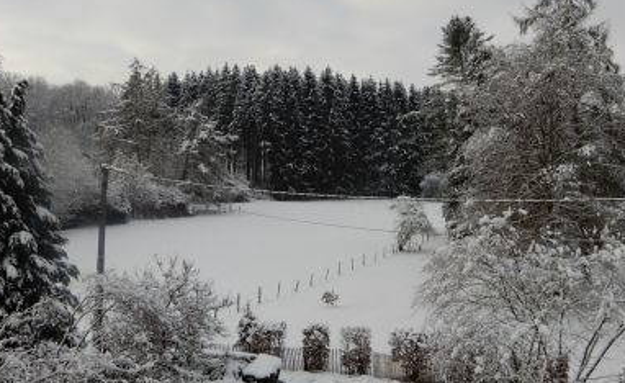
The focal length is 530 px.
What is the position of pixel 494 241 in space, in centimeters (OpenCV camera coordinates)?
(334, 90, 946)

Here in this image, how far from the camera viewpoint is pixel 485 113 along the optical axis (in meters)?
19.6

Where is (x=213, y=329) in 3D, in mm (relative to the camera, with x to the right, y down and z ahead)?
(-2342, 3316, 13065)

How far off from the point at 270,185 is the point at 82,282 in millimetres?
54103

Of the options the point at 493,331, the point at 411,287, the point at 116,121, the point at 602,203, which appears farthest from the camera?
the point at 116,121

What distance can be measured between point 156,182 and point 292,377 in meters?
33.5

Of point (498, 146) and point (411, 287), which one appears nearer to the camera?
point (498, 146)

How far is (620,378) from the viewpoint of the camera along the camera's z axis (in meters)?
12.5

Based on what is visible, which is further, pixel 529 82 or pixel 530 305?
pixel 529 82

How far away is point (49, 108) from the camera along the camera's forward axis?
74.8 meters

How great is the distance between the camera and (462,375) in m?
12.2

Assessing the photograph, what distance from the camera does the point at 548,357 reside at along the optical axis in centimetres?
890

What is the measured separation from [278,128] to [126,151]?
2013cm

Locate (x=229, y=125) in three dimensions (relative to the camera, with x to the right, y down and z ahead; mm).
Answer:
(-10309, -8504, 67933)

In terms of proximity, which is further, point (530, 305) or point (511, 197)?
point (511, 197)

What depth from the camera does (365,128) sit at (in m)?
69.1

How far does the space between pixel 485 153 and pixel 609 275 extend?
10802mm

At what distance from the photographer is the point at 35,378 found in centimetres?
858

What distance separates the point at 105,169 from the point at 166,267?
46.8 ft

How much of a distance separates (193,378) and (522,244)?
9.56 meters

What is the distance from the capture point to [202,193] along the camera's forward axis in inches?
2190

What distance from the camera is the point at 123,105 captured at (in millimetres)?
52357

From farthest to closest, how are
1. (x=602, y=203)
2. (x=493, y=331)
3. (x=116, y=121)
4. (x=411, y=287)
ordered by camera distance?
(x=116, y=121), (x=411, y=287), (x=602, y=203), (x=493, y=331)
